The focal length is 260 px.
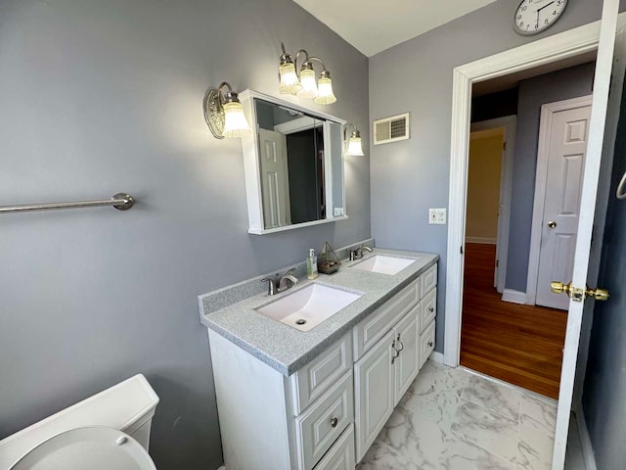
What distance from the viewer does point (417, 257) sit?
1883mm

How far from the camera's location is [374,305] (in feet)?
3.82

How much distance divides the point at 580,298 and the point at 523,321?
204 centimetres

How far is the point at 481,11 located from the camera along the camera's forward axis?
1554mm

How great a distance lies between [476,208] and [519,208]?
346cm

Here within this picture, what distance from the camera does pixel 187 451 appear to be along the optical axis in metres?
1.13

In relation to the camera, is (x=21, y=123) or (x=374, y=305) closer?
(x=21, y=123)

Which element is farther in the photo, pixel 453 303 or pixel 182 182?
pixel 453 303

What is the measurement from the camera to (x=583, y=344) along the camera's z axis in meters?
1.47

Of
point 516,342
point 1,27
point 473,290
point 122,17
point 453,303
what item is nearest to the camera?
point 1,27

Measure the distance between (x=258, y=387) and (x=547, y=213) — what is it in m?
3.22

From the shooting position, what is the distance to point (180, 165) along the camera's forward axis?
1036 millimetres

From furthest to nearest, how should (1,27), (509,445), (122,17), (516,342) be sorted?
(516,342)
(509,445)
(122,17)
(1,27)

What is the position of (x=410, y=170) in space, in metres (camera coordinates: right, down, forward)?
(0.73, -0.48, 1.95)

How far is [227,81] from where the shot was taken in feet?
3.86

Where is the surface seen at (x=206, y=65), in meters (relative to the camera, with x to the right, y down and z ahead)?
(-0.45, -0.71, 1.10)

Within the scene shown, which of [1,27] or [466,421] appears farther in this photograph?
[466,421]

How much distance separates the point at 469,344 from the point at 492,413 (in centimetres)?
75

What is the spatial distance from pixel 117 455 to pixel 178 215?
0.76 metres

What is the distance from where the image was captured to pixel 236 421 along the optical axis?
1113 mm

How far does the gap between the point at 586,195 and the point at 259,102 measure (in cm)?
134

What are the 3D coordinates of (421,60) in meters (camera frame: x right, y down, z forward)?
(0.75, -1.21, 1.81)

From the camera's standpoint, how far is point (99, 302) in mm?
873
